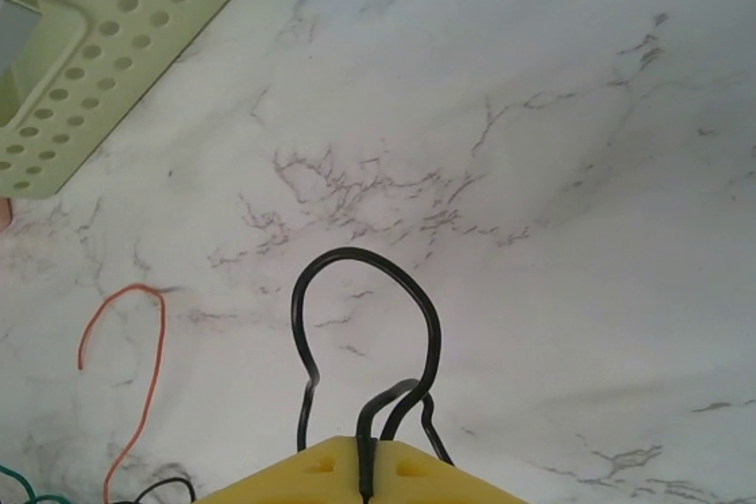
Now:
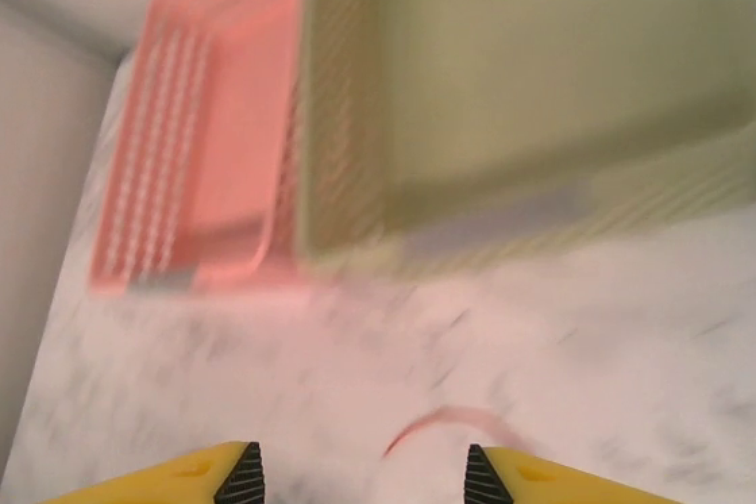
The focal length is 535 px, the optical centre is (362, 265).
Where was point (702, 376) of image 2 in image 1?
[260, 151]
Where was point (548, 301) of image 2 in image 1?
[150, 150]
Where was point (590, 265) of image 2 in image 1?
[169, 99]
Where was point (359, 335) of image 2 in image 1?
[35, 268]
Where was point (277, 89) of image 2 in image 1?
out of view
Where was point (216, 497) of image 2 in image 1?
on the gripper
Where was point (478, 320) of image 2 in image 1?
[110, 199]
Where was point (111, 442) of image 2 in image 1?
out of view
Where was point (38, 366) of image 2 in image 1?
out of view
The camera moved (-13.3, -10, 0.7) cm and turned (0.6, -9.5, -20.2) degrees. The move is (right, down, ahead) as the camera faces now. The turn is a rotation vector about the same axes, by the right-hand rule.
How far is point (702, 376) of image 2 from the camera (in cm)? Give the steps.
In image 1: (260, 151)
Lens distortion: small
Without the rotation = (260, 151) rotated by (-0.6, 9.5, 20.2) degrees = (392, 146)
Parallax in x = 392 - 702 = -310 px
Pixels from centre = 392 - 362 = 30 px
Depth = (focal length × move right - pixels from centre × move ahead) / parallax = (535 × (-13.3) - 30 × 0.7) / (-310) = (-7115.5 - 21) / (-310) = -7136.5 / (-310) = 23.0 cm
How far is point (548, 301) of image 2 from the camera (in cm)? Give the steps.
In image 1: (150, 150)
Lens distortion: small
Without the rotation = (150, 150) rotated by (-0.6, 9.5, 20.2) degrees = (294, 112)
Parallax in x = 294 - 548 = -254 px
Pixels from centre = 294 - 362 = -68 px
Depth = (focal length × move right - pixels from centre × move ahead) / parallax = (535 × (-13.3) - (-68) × 0.7) / (-254) = (-7115.5 - (-47.6)) / (-254) = -7067.9 / (-254) = 27.8 cm
